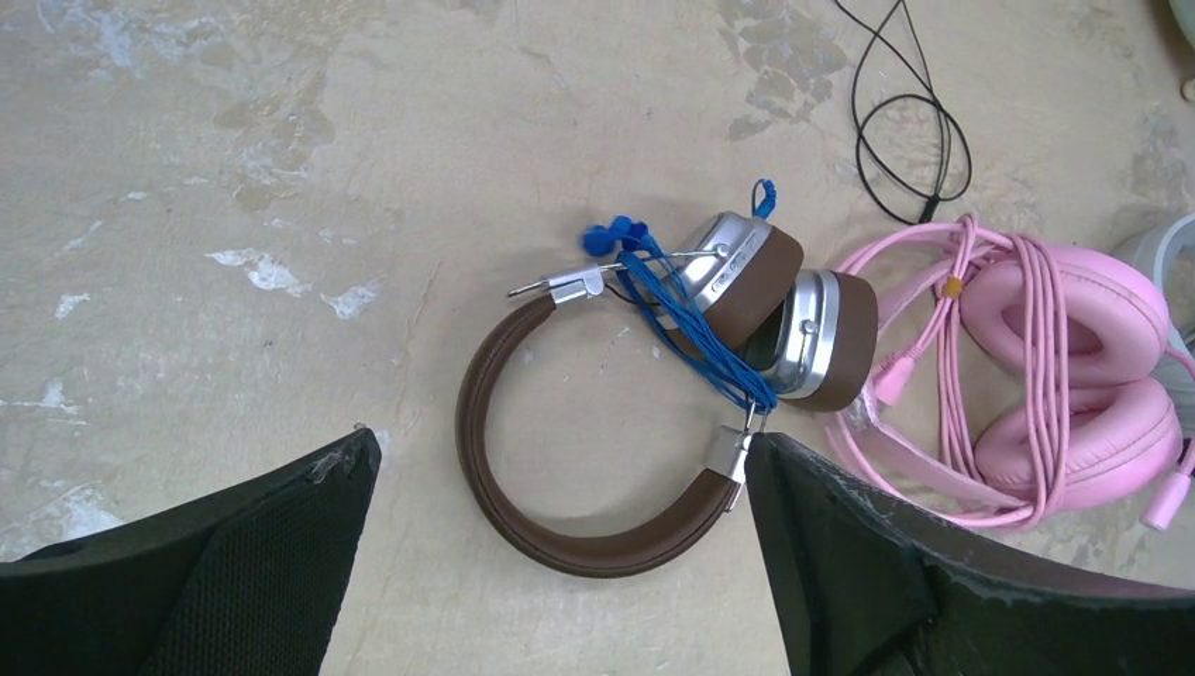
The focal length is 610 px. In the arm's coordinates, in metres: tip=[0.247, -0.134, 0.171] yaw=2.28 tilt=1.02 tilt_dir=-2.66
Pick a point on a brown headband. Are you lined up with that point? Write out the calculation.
Brown headband: pixel (620, 555)
Spot straight below the gripper: (477, 439)
Offset right in the image: about 0.072 m
Offset up in the image: about -0.057 m
Image right, in the arm's axes = (cos(yaw), sin(yaw)) = (cos(2.28), sin(2.28)) = (-0.651, 0.759)
Image up, in the arm's axes = (-sin(yaw), cos(yaw)) = (-0.759, -0.651)
Move = offset right * image right + offset up * image up = 0.072 * (-0.651, 0.759) + (-0.057) * (-0.759, -0.651) = (-0.004, 0.092) m
Goal = tip + move = (0.247, -0.134) + (-0.004, 0.092) = (0.243, -0.042) m
Length of the move = sqrt((-0.004)^2 + 0.092^2) = 0.092 m
Lined up (within 0.02 m)? 0.092 >= 0.02, so no
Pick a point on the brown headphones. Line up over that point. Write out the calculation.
Brown headphones: pixel (789, 316)
Spot straight below the gripper: (477, 439)
Offset right in the image: about 0.141 m
Offset up in the image: about 0.061 m
Image right, in the arm's axes = (cos(yaw), sin(yaw)) = (cos(2.28), sin(2.28)) = (-0.651, 0.759)
Image up, in the arm's axes = (-sin(yaw), cos(yaw)) = (-0.759, -0.651)
Move = offset right * image right + offset up * image up = 0.141 * (-0.651, 0.759) + 0.061 * (-0.759, -0.651) = (-0.138, 0.067) m
Goal = tip + move = (0.247, -0.134) + (-0.138, 0.067) = (0.109, -0.067) m
Length of the move = sqrt((-0.138)^2 + 0.067^2) = 0.153 m
Lined up before the move (within 0.02 m)? 0.153 >= 0.02, so no
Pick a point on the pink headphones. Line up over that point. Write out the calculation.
Pink headphones: pixel (1064, 313)
Spot straight below the gripper: (477, 439)
Offset right in the image: about 0.311 m
Offset up in the image: about 0.072 m
Image right, in the arm's axes = (cos(yaw), sin(yaw)) = (cos(2.28), sin(2.28)) = (-0.651, 0.759)
Image up, in the arm's axes = (-sin(yaw), cos(yaw)) = (-0.759, -0.651)
Move = offset right * image right + offset up * image up = 0.311 * (-0.651, 0.759) + 0.072 * (-0.759, -0.651) = (-0.257, 0.189) m
Goal = tip + move = (0.247, -0.134) + (-0.257, 0.189) = (-0.010, 0.055) m
Length of the move = sqrt((-0.257)^2 + 0.189^2) = 0.319 m
Lined up before the move (within 0.02 m)? 0.319 >= 0.02, so no
